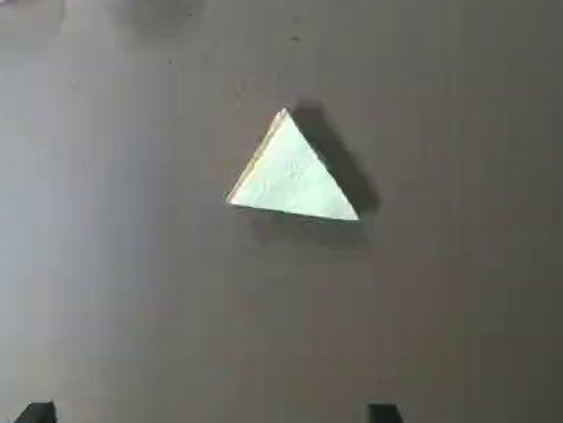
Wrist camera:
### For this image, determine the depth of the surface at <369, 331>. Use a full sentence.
The picture puts the surface at <369, 331> at a depth of 65.8 centimeters.

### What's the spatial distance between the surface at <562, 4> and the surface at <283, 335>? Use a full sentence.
The distance from the surface at <562, 4> to the surface at <283, 335> is 50.2 centimeters.

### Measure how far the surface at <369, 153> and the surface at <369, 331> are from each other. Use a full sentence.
The surface at <369, 153> and the surface at <369, 331> are 21.9 centimeters apart.

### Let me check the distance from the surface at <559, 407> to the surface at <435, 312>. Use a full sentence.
The Euclidean distance from the surface at <559, 407> to the surface at <435, 312> measures 21.6 centimeters.

